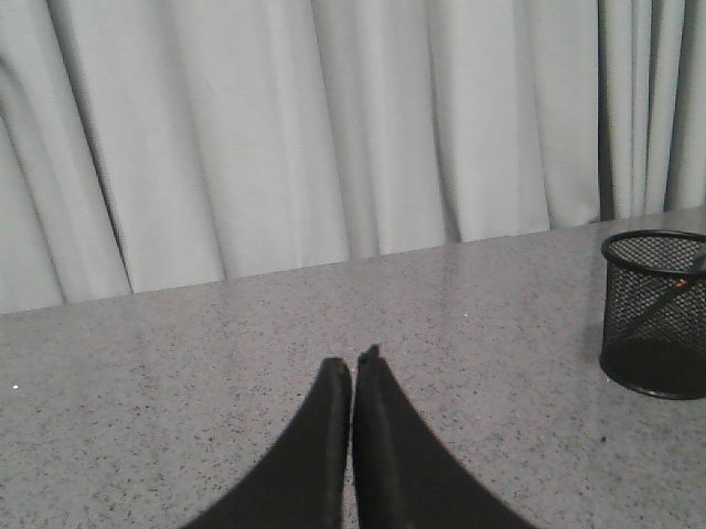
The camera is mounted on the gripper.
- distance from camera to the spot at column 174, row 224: 61.7 centimetres.
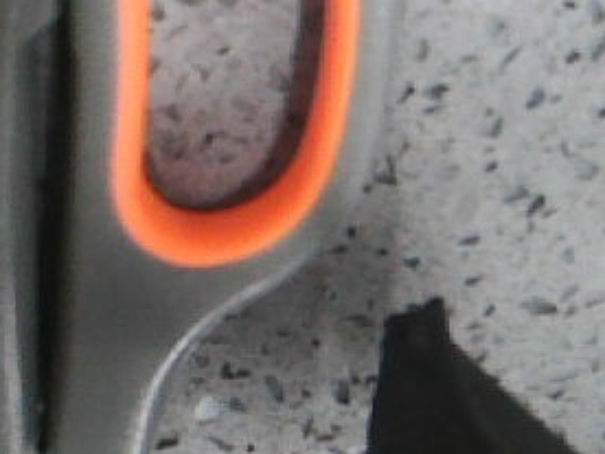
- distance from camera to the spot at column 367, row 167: 12.1 centimetres.
